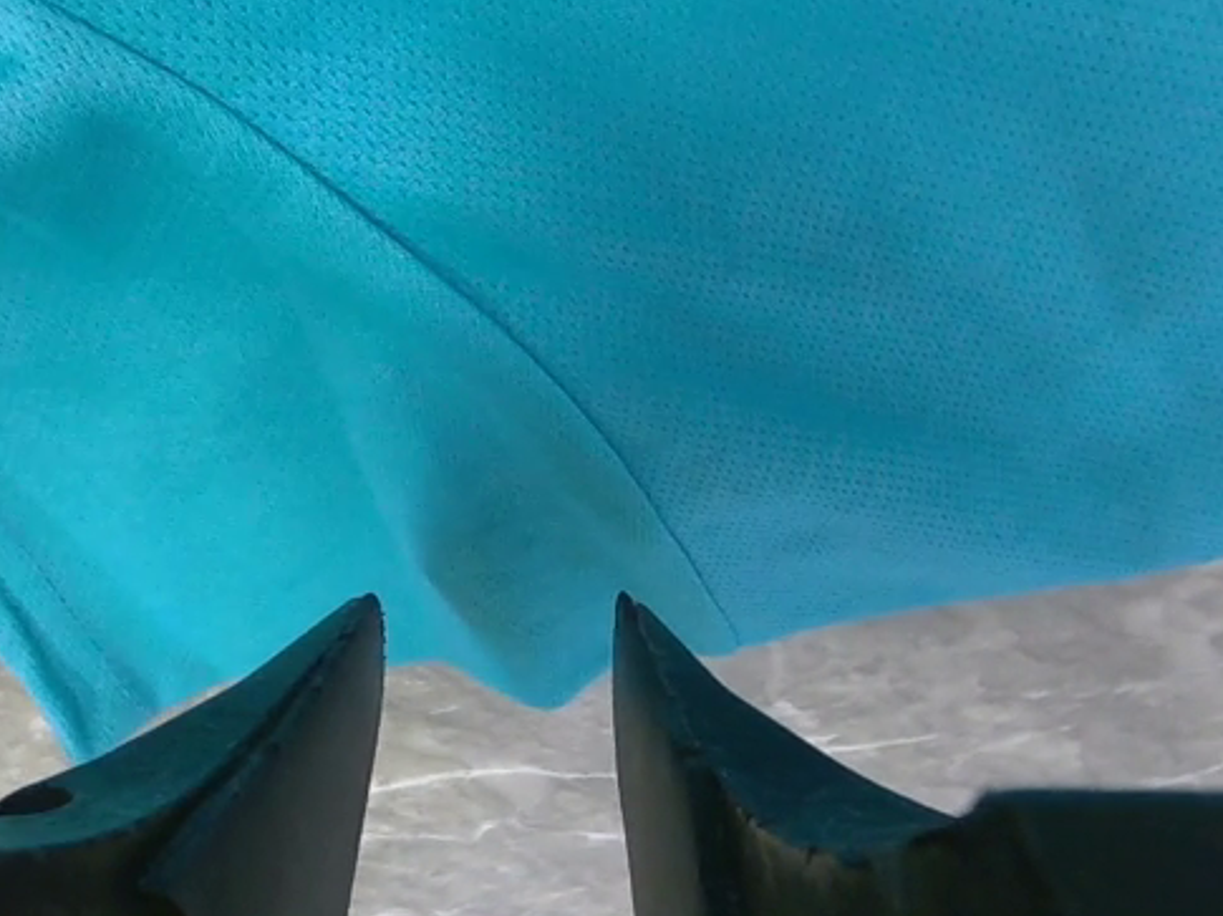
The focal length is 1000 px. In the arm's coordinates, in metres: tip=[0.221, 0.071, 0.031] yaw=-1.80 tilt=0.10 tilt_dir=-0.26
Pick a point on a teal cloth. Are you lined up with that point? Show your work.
Teal cloth: pixel (233, 266)
Spot straight below the gripper: (497, 522)
Gap right in the image ≈ -0.034 m
Gap up in the image ≈ 0.048 m
Image right, in the arm's axes = (cos(yaw), sin(yaw)) = (cos(-1.80), sin(-1.80)) = (-0.227, -0.974)
Image up, in the arm's axes = (-sin(yaw), cos(yaw)) = (0.974, -0.227)
Move = gap right * image right + gap up * image up = -0.034 * (-0.227, -0.974) + 0.048 * (0.974, -0.227) = (0.054, 0.022) m
Target = tip + move = (0.221, 0.071) + (0.054, 0.022) = (0.275, 0.093) m
Distance to move = sqrt(0.054^2 + 0.022^2) = 0.058 m
Lined up (within 0.02 m)? 0.058 >= 0.02, so no
